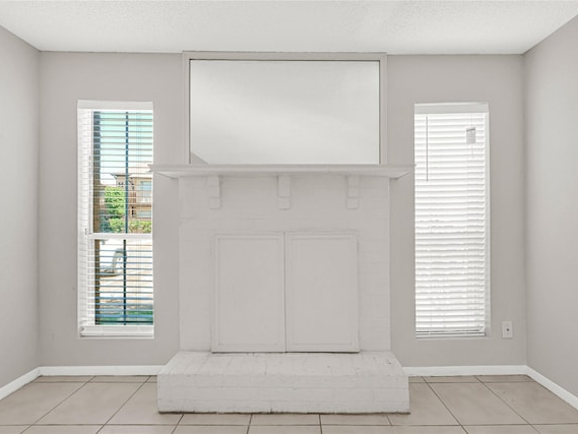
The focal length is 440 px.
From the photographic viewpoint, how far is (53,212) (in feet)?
11.1

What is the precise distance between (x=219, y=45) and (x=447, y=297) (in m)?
2.61

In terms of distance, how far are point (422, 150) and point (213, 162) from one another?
64.1 inches

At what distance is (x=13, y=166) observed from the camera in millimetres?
3079

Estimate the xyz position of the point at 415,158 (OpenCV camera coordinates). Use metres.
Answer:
(1.00, -0.47, 3.42)

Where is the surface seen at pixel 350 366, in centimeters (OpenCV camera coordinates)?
(41, 99, 288)

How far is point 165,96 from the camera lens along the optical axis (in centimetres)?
339

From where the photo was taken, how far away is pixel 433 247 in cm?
345

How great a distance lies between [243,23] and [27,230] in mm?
2142

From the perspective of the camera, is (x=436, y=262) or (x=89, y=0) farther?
(x=436, y=262)

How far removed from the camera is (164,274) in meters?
3.38

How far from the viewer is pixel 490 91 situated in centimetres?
337

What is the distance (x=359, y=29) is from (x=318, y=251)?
62.0 inches

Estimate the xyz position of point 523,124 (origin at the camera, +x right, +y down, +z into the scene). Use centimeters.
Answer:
(183, -72, 335)

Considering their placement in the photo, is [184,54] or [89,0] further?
[184,54]

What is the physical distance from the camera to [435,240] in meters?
3.45

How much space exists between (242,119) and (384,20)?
3.92 ft

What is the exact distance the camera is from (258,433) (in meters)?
2.48

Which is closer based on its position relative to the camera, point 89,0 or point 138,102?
point 89,0

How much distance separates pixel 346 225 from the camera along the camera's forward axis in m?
3.27

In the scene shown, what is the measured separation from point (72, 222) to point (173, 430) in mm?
1774
